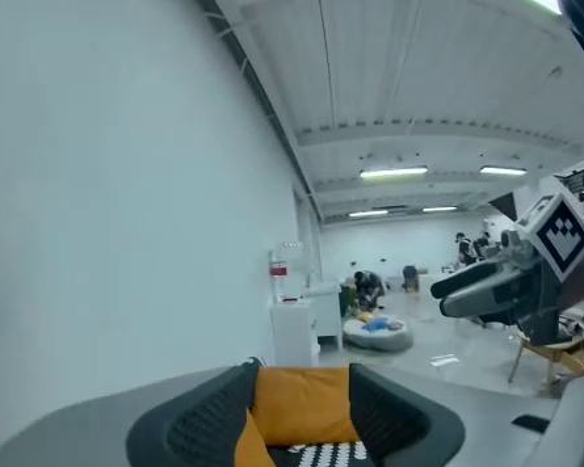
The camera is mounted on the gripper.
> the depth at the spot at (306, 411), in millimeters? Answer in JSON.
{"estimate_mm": 640}
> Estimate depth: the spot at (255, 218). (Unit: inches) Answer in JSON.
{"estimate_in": 59.4}
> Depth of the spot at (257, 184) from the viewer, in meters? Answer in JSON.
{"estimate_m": 1.682}
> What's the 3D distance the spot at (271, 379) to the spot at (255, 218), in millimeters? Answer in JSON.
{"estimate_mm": 1102}
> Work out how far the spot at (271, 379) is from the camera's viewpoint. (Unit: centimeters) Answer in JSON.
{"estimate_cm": 83.4}
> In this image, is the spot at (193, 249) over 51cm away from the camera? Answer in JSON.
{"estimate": true}
